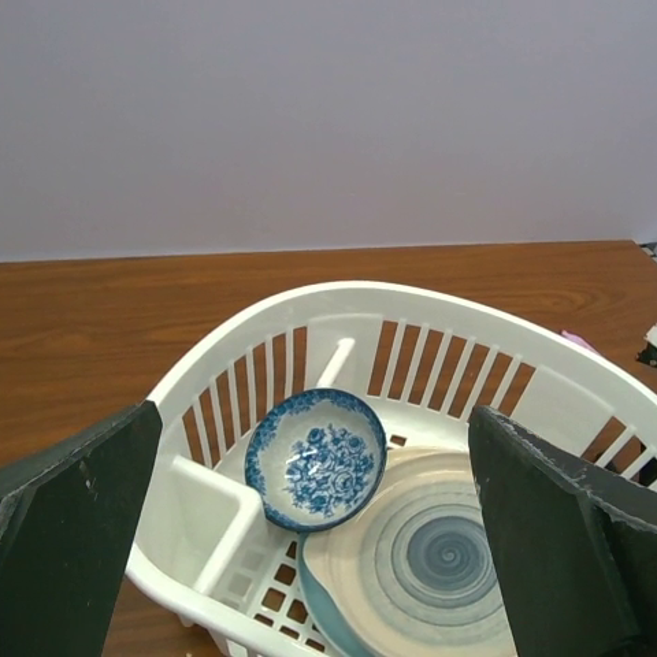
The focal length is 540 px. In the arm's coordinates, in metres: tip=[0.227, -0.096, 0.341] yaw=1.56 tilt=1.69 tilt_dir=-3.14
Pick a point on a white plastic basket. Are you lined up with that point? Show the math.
White plastic basket: at (429, 377)
Going straight down, the gripper lands at: (283, 639)
Error right in the picture ≈ 0.129 m
Error up in the picture ≈ 0.272 m
Picture right, in the arm's axes = (cos(yaw), sin(yaw)) = (cos(1.56), sin(1.56)) = (0.011, 1.000)
Picture up, in the arm's axes = (-sin(yaw), cos(yaw)) = (-1.000, 0.011)
Move = error right × picture right + error up × picture up = 0.129 × (0.011, 1.000) + 0.272 × (-1.000, 0.011) = (-0.271, 0.132) m
Target = tip + move = (0.227, -0.096) + (-0.271, 0.132) = (-0.044, 0.036) m
Distance to move = √((-0.271)² + 0.132²) = 0.301 m
Lined up (within 0.02 m)? 0.301 ≥ 0.02, so no
